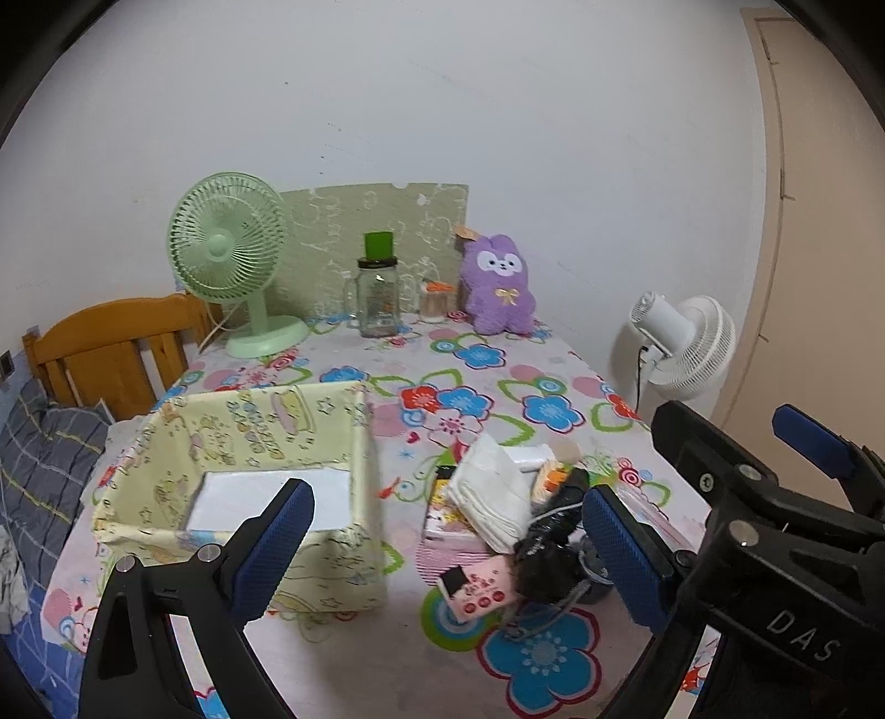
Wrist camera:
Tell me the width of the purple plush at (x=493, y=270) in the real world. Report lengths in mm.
roughly 115 mm
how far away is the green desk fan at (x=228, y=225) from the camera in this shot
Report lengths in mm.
roughly 375 mm
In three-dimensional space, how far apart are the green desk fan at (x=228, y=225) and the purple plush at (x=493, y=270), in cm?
roughly 46.2 cm
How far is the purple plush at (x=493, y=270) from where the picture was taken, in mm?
roughly 607 mm
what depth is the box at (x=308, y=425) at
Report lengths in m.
roughly 0.272 m
